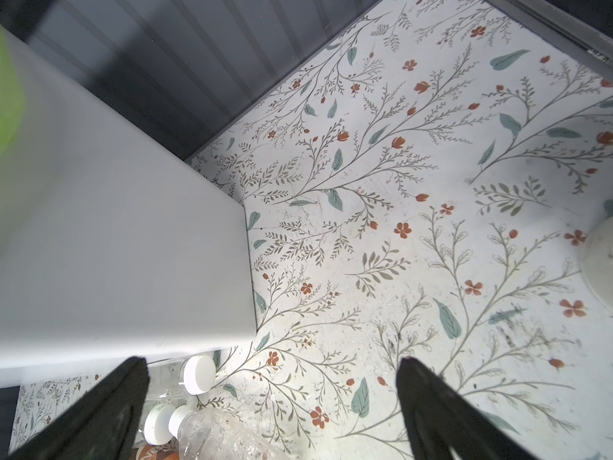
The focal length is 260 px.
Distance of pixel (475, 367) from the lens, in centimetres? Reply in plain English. From where the picture was taken, pixel (475, 367) is about 24.5 centimeters away.
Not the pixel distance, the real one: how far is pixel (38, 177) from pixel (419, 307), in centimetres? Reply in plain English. A straight line from pixel (38, 177) to pixel (419, 307) would be 32.5 centimeters long.
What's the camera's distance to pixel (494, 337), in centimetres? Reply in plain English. Pixel (494, 337) appears at a camera distance of 24.6 centimeters.
